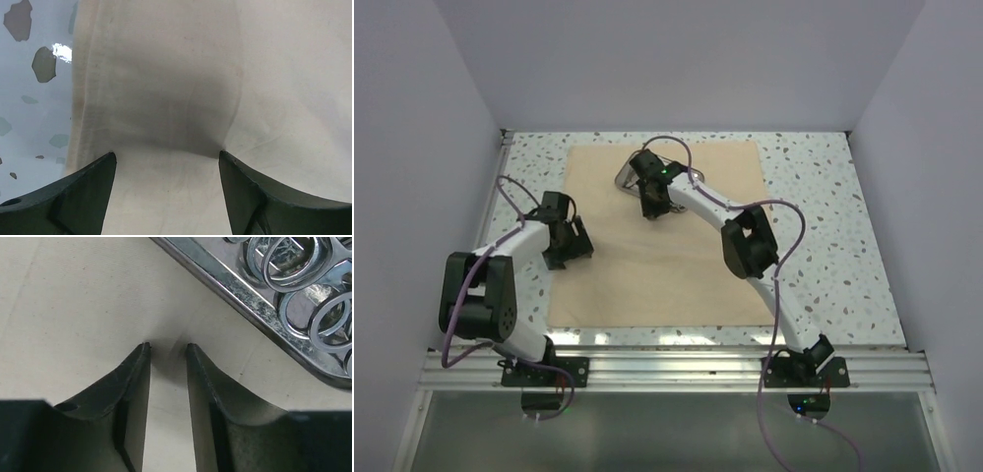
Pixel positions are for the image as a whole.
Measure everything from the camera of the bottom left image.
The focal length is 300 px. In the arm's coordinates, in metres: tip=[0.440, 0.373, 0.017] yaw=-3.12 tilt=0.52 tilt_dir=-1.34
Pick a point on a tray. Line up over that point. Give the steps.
Tray: pixel (172, 240)
Going straight down, the gripper lands at: (167, 351)
Error right in the image: about 0.004 m
Error up in the image: about 0.054 m
Image right, in the arm's axes = (cos(yaw), sin(yaw)) = (cos(-3.12), sin(-3.12)) = (-1.000, -0.022)
Image up, in the arm's axes = (-sin(yaw), cos(yaw)) = (0.022, -1.000)
Move = error right * image right + error up * image up = 0.004 * (-1.000, -0.022) + 0.054 * (0.022, -1.000) = (-0.003, -0.054) m
Target = tip + move = (0.440, 0.373) + (-0.003, -0.054) = (0.437, 0.319) m
Distance to move = sqrt((-0.003)^2 + (-0.054)^2) = 0.054 m
Already lined up (within 0.02 m)? 0.054 >= 0.02, so no
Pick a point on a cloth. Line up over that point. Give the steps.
Cloth: pixel (18, 279)
Going straight down, the gripper lands at: (167, 351)
Error right in the image: about -0.068 m
Error up in the image: about 0.035 m
Image right, in the arm's axes = (cos(yaw), sin(yaw)) = (cos(-3.12), sin(-3.12)) = (-1.000, -0.022)
Image up, in the arm's axes = (-sin(yaw), cos(yaw)) = (0.022, -1.000)
Move = error right * image right + error up * image up = -0.068 * (-1.000, -0.022) + 0.035 * (0.022, -1.000) = (0.069, -0.034) m
Target = tip + move = (0.440, 0.373) + (0.069, -0.034) = (0.509, 0.339) m
Distance to move = sqrt(0.069^2 + (-0.034)^2) = 0.077 m
Already lined up (within 0.02 m)? 0.077 >= 0.02, so no
